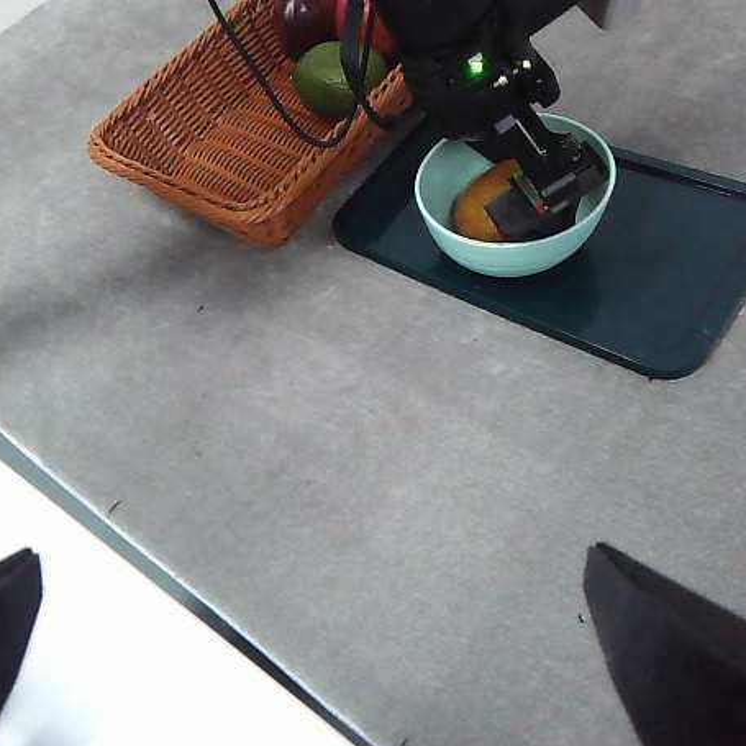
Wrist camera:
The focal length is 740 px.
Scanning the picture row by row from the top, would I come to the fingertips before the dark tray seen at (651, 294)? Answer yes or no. No.
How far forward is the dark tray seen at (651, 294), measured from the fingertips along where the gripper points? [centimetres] Estimated 34.0 cm.
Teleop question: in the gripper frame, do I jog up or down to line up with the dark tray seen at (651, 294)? Move the gripper down.
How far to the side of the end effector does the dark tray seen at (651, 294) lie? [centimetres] I'd say 20.7 cm to the right.
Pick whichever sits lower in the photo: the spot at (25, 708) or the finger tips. The spot at (25, 708) is lower in the photo.
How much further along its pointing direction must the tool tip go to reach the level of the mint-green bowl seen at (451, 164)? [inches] Roughly 15.9 in ahead of the tips.
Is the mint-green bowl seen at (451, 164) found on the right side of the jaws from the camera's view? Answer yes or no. Yes.
